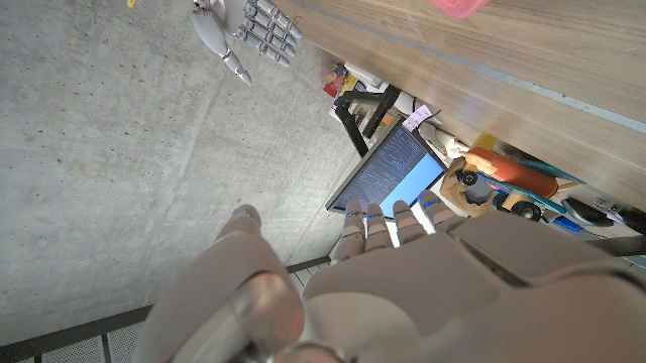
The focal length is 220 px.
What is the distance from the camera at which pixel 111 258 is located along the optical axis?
100.9 centimetres

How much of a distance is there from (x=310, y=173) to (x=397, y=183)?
792mm

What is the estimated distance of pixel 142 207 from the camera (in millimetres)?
977

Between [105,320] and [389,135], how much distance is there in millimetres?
1602

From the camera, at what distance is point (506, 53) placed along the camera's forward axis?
0.860 ft

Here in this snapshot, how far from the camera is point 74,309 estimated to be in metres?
1.021

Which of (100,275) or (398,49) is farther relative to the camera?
(100,275)

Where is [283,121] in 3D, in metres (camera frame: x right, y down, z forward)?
(-0.219, -0.351, 1.197)

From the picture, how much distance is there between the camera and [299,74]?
1.095 metres

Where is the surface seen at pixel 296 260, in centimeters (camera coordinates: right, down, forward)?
(-28.0, 63.1, 225.7)

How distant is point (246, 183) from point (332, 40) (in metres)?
0.858

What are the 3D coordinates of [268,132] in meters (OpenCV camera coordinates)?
(-0.290, -0.291, 1.178)

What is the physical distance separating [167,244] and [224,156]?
1.754 feet

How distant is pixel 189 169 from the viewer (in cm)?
101.8

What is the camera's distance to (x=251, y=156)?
1.200 metres

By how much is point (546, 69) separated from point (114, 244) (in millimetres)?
1422

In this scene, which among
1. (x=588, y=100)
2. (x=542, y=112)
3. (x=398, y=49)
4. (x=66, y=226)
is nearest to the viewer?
(x=588, y=100)

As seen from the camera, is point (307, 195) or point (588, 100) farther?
point (307, 195)

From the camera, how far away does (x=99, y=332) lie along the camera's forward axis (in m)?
1.106

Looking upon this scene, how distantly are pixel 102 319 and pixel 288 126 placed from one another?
52.36 inches

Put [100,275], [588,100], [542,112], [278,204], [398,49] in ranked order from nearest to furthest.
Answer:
[588,100] → [542,112] → [398,49] → [100,275] → [278,204]

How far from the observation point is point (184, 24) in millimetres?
729

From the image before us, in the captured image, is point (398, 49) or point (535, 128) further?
point (398, 49)
